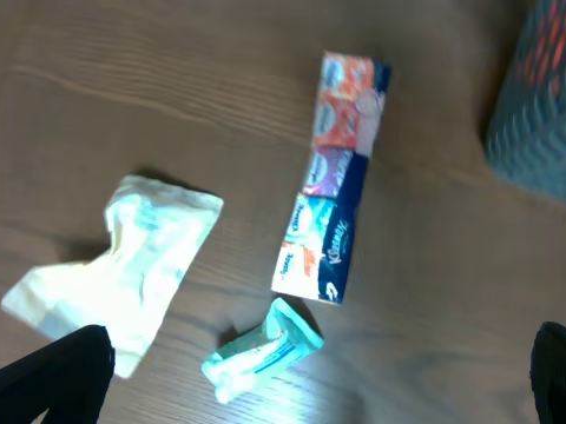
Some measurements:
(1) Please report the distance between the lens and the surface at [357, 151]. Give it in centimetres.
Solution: 39.6
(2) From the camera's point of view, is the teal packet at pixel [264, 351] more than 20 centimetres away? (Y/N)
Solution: Y
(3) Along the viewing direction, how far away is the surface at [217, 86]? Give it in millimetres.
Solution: 487
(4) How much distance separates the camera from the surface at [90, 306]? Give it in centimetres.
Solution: 43.5
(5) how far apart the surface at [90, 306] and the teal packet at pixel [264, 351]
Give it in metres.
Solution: 0.207
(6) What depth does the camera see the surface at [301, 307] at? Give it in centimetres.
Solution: 44.3
